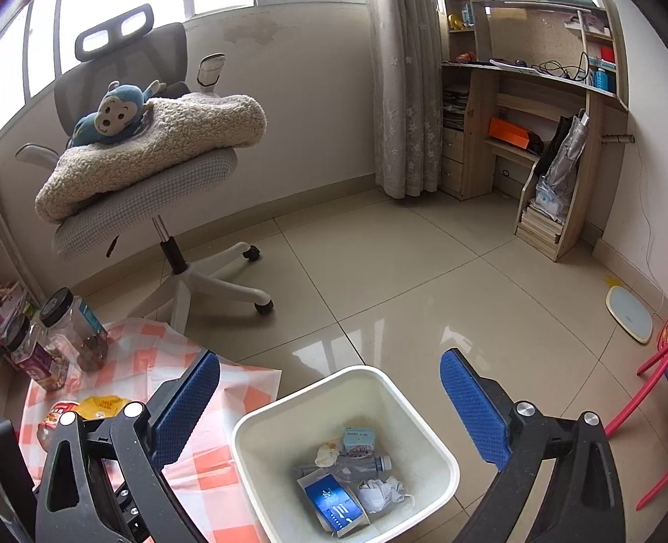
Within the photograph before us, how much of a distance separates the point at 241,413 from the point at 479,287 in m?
0.78

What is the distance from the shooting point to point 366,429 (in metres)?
0.41

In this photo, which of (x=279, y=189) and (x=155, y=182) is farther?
(x=279, y=189)

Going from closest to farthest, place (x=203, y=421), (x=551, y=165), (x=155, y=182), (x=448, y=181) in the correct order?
(x=203, y=421)
(x=155, y=182)
(x=551, y=165)
(x=448, y=181)

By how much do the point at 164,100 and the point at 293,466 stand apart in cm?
80.1

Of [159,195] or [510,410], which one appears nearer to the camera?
[510,410]

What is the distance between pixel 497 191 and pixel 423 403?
136.2 cm

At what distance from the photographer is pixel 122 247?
3.458ft

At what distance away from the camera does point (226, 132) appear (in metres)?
0.46

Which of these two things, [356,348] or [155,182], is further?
[356,348]

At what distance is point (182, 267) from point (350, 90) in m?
1.10

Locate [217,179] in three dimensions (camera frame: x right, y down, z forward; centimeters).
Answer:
(-23.5, -18.7, 49.7)

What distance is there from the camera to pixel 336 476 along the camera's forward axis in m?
0.40

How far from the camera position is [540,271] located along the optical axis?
0.82 meters

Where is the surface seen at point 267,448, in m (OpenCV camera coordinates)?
(-0.100, 0.268, 0.341)

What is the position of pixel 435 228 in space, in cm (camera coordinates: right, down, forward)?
(43.6, -18.7, 110.7)

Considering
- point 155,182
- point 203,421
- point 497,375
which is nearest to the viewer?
point 203,421

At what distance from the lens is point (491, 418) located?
66mm

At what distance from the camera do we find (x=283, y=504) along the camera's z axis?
0.924 feet

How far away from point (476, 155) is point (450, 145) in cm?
14.6

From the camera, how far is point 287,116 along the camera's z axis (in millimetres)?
1097

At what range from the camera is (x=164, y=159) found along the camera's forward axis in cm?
41.2

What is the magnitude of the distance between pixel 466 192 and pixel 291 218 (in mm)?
915
